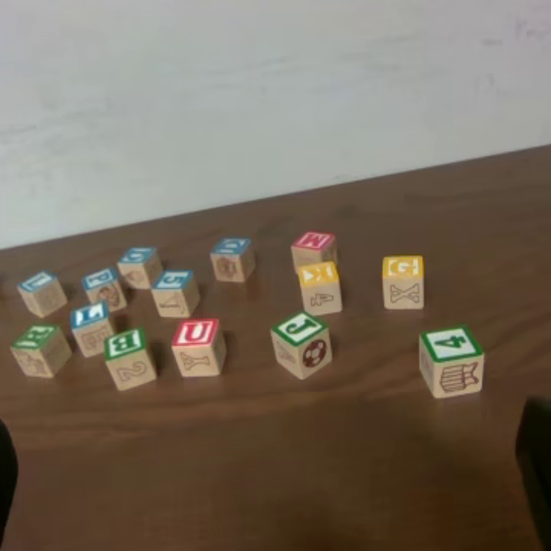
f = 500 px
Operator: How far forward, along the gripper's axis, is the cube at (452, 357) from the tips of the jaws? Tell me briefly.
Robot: About 17.6 centimeters, forward only.
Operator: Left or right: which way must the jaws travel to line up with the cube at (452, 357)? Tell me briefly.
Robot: For the cube at (452, 357), it's right.
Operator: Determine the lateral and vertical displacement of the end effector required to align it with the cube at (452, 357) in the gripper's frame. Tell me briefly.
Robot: You'd move 11.8 centimeters to the right and 9.7 centimeters down.
